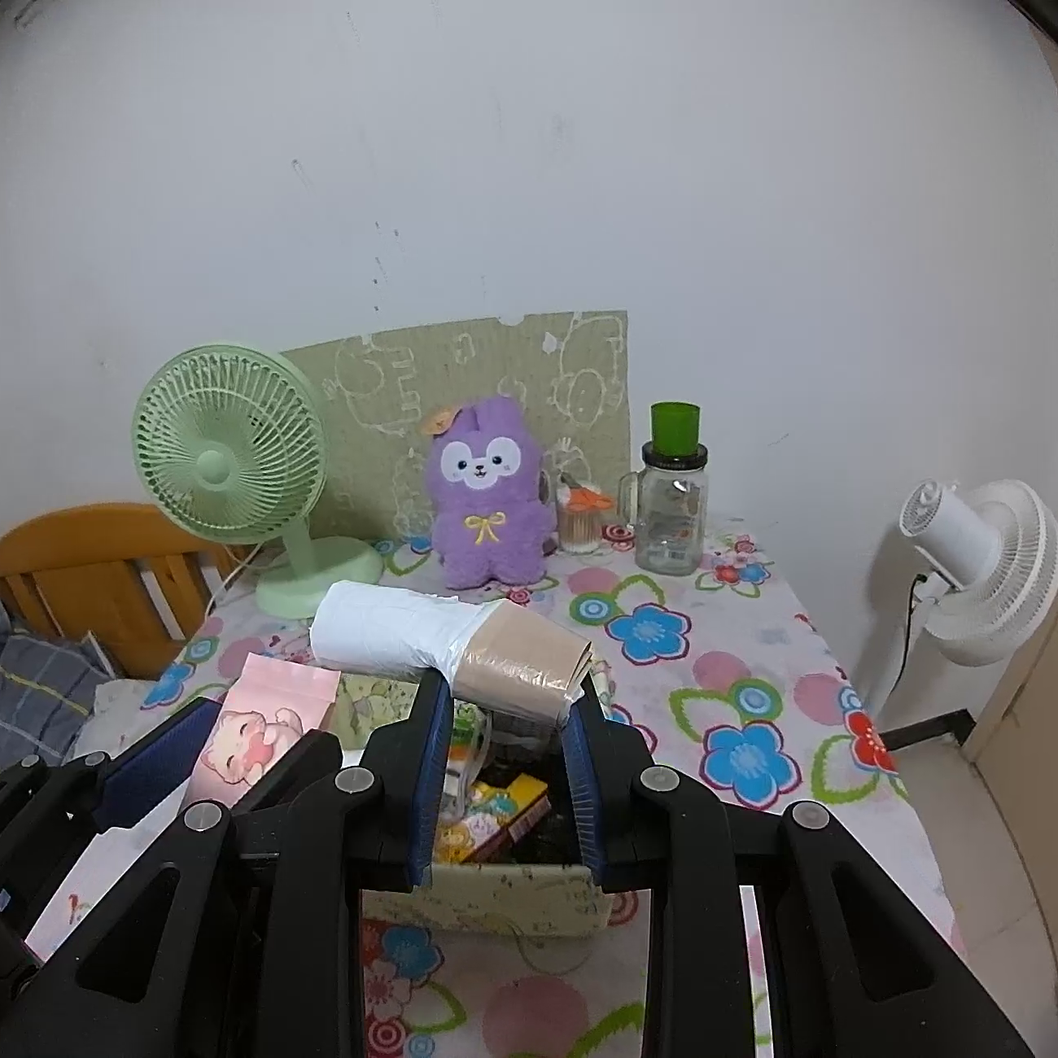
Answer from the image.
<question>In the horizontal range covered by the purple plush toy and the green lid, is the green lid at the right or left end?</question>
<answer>Right.</answer>
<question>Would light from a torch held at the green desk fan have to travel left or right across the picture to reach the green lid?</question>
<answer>Right.</answer>
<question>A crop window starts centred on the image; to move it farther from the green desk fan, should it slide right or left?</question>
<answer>Right.</answer>
